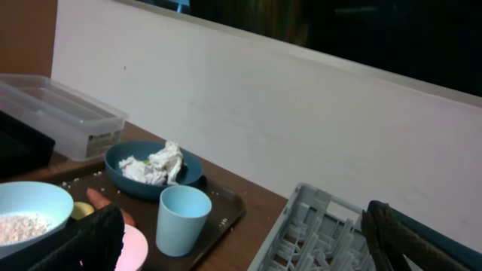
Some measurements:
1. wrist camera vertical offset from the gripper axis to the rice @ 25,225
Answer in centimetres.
down 16.9 cm
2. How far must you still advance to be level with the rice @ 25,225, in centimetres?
16.5 cm
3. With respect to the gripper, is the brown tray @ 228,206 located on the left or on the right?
left
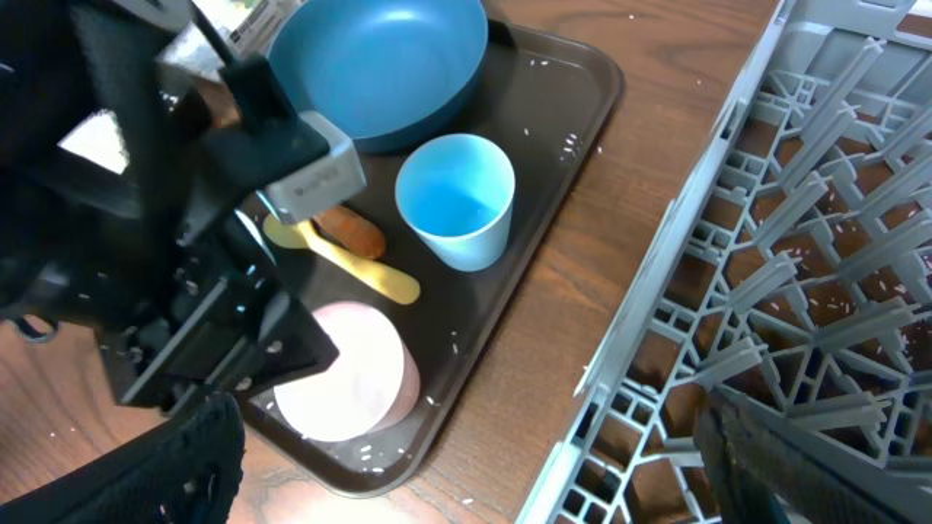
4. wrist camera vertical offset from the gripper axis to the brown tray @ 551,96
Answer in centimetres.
up 3.0 cm
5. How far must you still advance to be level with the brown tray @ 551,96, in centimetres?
36.5 cm
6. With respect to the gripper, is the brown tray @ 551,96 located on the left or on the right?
right
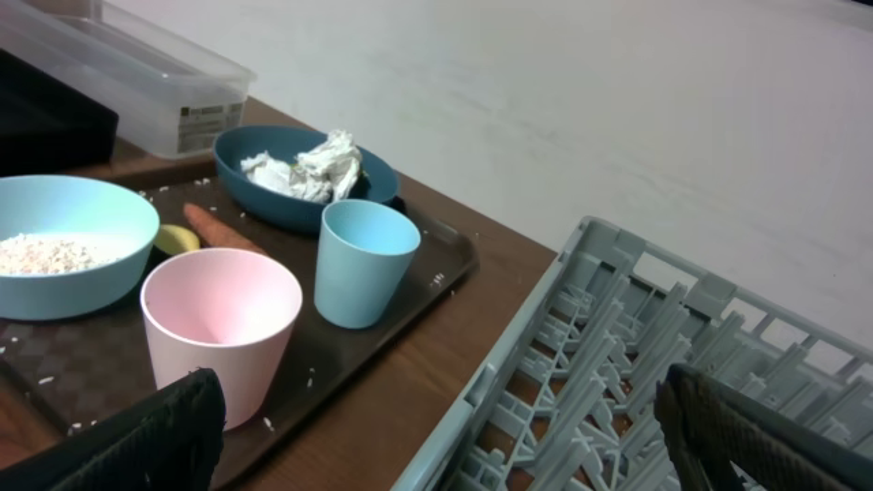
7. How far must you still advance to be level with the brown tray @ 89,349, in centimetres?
14.2 cm
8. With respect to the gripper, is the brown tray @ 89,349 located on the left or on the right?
left
